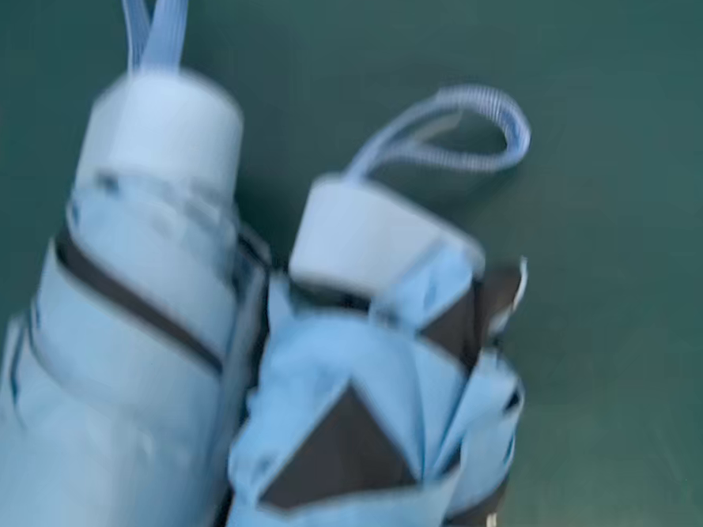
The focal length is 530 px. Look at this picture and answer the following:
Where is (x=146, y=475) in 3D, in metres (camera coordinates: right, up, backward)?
(-0.044, -0.045, -0.129)

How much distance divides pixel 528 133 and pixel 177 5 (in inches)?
4.55

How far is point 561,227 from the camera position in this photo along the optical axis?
165 mm

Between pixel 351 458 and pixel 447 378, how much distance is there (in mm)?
27

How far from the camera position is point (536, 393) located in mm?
158

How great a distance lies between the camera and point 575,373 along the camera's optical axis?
0.513 ft

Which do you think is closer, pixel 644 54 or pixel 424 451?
pixel 424 451

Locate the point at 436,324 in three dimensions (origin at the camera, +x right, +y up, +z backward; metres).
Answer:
(0.021, -0.014, -0.124)

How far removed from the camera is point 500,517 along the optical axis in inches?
6.04

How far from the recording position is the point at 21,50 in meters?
0.20

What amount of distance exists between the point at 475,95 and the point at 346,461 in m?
0.12

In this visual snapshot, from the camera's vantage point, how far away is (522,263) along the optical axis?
164 millimetres

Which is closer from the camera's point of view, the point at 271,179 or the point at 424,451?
the point at 424,451

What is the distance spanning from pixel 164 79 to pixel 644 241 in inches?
5.56

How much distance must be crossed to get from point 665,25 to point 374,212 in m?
0.12

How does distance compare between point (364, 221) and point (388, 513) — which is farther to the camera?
point (364, 221)

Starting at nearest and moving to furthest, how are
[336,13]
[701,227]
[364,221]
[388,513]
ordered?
[388,513] < [364,221] < [701,227] < [336,13]

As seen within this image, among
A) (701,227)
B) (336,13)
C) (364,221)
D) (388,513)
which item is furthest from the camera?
(336,13)

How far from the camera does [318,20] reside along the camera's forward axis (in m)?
0.19

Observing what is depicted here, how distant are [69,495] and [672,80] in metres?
0.20

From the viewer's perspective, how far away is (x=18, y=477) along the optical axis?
13.4cm

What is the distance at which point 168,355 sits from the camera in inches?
5.32

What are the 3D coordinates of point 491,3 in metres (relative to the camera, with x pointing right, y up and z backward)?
(0.048, 0.080, -0.181)
